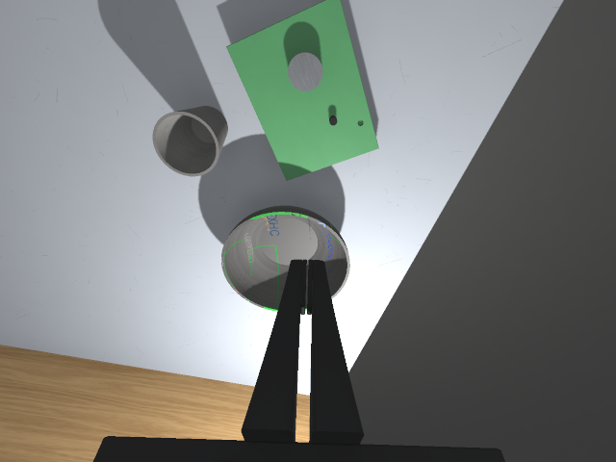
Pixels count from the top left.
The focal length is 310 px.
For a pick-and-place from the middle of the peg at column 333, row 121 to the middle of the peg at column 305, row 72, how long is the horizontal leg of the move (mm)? 57
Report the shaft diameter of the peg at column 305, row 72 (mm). 34
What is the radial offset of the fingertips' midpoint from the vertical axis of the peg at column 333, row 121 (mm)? 23
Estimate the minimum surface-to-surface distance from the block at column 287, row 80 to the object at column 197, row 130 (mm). 40
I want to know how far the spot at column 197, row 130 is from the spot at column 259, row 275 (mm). 221
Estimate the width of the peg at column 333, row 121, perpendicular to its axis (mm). 8
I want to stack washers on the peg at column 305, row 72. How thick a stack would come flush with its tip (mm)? 17
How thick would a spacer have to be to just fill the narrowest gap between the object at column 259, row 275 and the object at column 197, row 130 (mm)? 74
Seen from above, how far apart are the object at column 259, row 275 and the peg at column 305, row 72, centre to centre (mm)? 230
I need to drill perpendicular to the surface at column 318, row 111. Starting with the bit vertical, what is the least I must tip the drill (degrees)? 0
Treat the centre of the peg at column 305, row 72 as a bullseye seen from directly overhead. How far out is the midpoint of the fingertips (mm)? 46
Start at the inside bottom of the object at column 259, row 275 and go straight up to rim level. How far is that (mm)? 58
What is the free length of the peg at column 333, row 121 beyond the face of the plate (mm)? 9
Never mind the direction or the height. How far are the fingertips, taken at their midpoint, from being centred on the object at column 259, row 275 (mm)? 186
